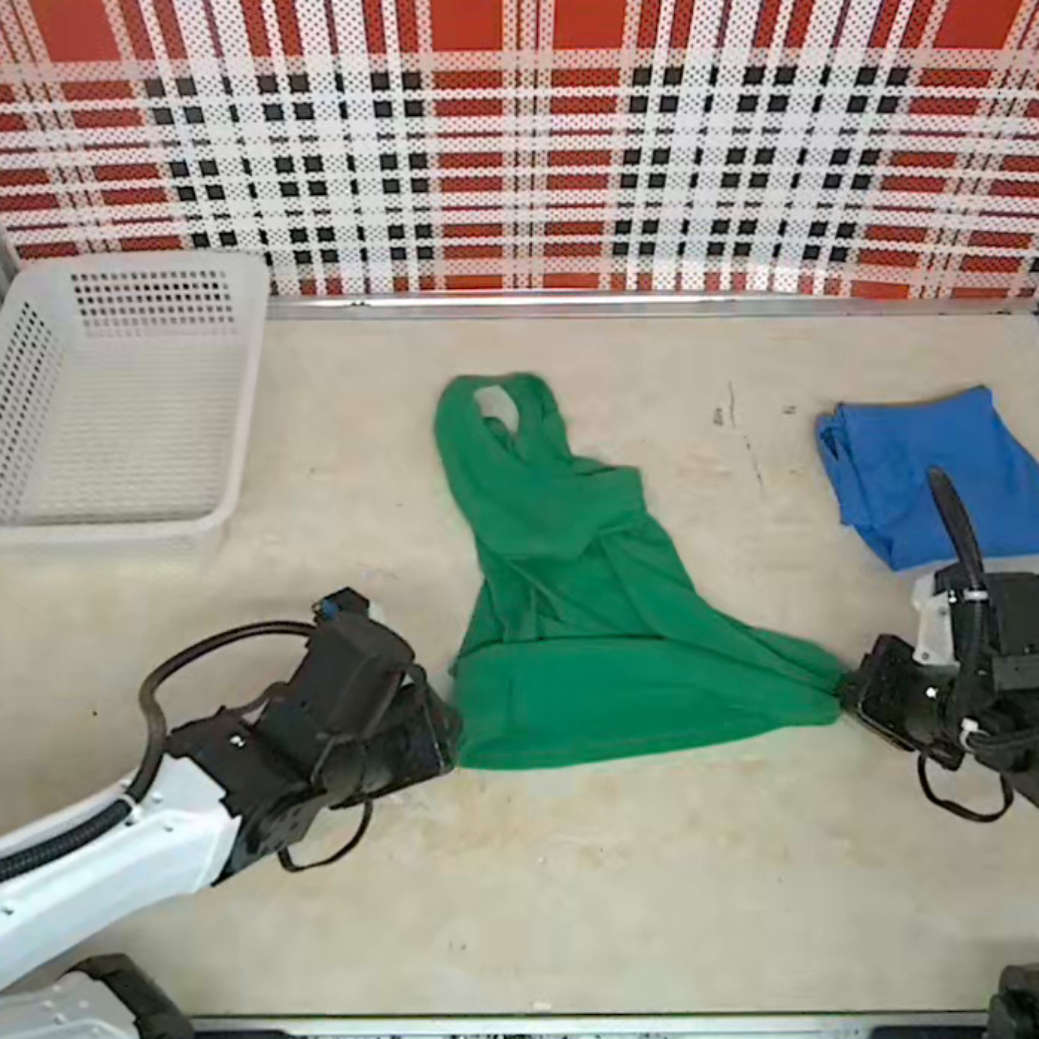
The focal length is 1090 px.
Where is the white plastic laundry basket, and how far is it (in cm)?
(111, 400), 115.2 cm
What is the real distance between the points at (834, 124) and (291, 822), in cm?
85.4
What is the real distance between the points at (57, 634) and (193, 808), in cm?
46.8
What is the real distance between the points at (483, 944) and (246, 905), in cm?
18.3
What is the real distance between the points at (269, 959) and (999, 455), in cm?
79.6
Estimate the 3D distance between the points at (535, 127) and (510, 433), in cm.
31.4
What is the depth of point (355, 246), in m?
1.24
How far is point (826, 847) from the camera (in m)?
0.86
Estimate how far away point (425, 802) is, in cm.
88.2
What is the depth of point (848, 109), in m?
1.10
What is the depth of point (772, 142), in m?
1.14
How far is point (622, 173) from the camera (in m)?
1.17
